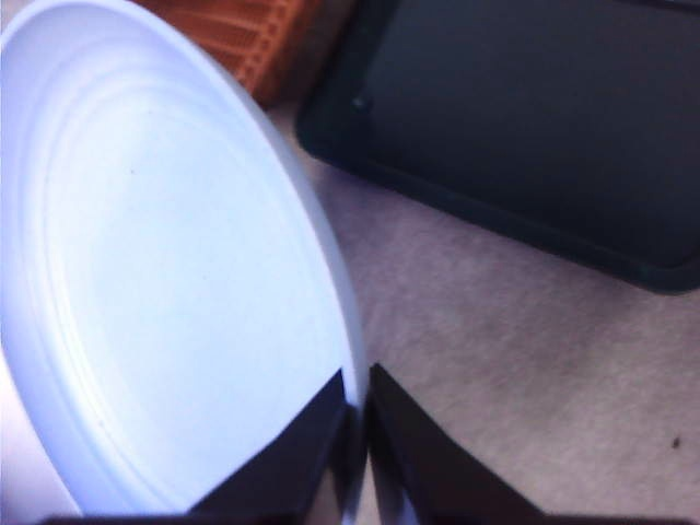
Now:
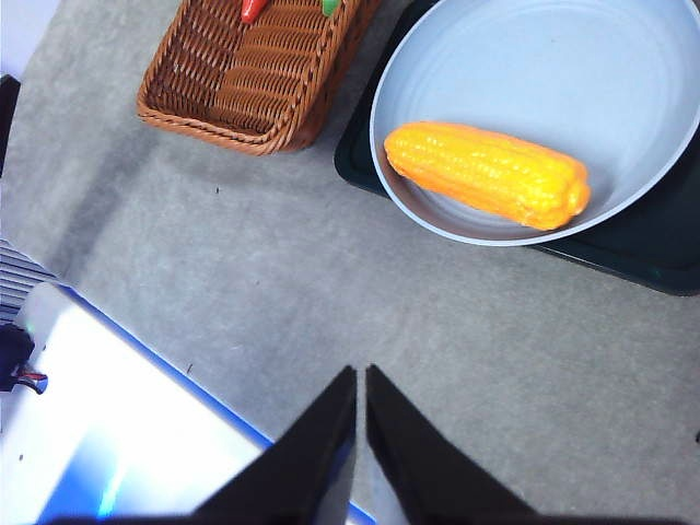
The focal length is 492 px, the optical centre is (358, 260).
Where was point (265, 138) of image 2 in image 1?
hidden
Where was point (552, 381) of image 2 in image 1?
[530, 381]
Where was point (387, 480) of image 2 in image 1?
on the gripper
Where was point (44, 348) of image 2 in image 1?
out of view
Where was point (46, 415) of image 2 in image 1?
out of view
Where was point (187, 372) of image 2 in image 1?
hidden
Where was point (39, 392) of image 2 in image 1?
out of view
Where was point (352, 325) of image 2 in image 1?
hidden
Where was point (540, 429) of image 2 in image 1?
[517, 432]
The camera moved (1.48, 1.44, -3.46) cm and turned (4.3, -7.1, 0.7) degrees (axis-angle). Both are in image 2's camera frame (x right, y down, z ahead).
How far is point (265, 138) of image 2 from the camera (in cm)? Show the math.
Same point in image 1: hidden, so can't triangulate
Depth ≈ 35.3 cm
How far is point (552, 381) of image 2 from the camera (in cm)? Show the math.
Same point in image 1: (530, 381)
Lens distortion: small
Without the rotation = (530, 381) rotated by (-4.3, 7.1, -0.7) degrees = (609, 426)
Parallax in x = 609 - 552 = 57 px
Pixels from centre = 609 - 358 = 251 px
Depth = (focal length * move right - pixels from centre * move ahead) / parallax = (492 * 1.48 - 251 * (-3.46)) / 57 = (728.16 - (-868.46)) / 57 = 1596.62 / 57 = 28.0 cm
